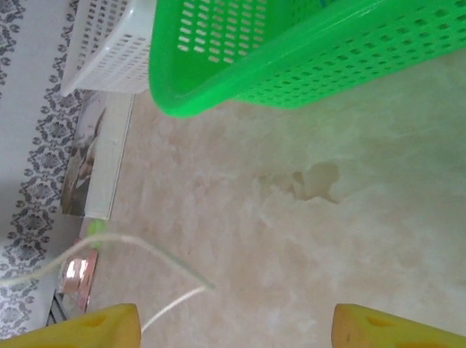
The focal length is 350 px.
<question>To slide the white basket at (107, 53) toward the centre of the photo, which side of it should you push on, left or right?</question>
<answer>Left</answer>
<question>Starting from the middle of the photo, should the arm slide left or right to touch the green basket at (320, 15)?</question>
<answer>Right</answer>
